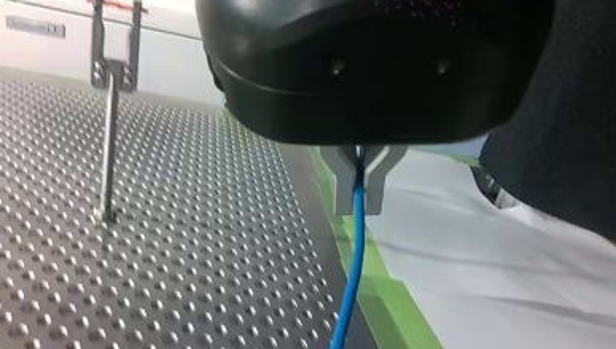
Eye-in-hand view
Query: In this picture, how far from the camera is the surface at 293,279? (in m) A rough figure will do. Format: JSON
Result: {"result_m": 0.37}
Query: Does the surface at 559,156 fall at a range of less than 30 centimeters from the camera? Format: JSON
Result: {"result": false}
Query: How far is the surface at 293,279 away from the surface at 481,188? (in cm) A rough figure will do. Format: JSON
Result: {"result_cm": 52}
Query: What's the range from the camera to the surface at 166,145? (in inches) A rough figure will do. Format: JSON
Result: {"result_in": 22}
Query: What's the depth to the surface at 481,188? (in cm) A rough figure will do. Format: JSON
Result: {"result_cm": 79}
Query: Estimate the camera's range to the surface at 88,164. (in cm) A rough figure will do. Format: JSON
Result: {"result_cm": 48}
